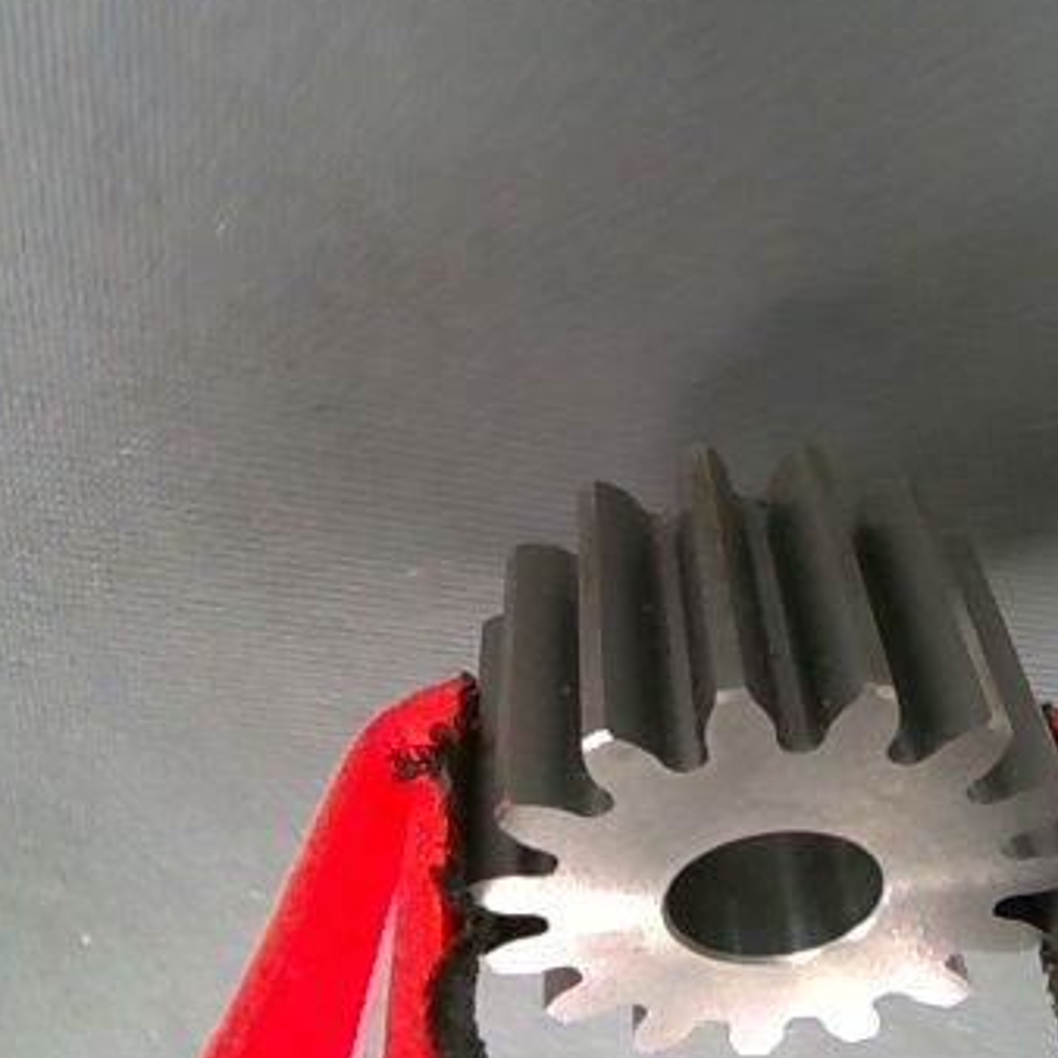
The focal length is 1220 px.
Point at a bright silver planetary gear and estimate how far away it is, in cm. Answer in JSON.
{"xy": [774, 787], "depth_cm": 7.5}
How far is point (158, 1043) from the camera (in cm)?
16.1
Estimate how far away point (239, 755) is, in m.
0.13
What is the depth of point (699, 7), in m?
0.09
